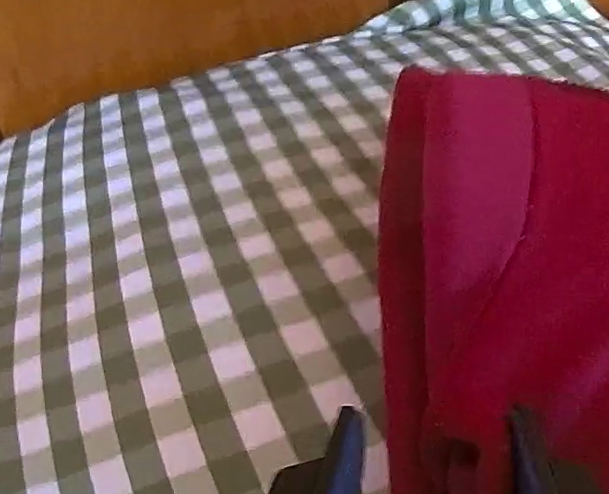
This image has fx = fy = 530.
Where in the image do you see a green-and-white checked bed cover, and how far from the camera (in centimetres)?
(73, 305), 24.1 cm
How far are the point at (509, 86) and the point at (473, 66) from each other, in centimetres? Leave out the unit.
19.6
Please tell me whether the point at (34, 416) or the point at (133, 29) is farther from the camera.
point at (133, 29)
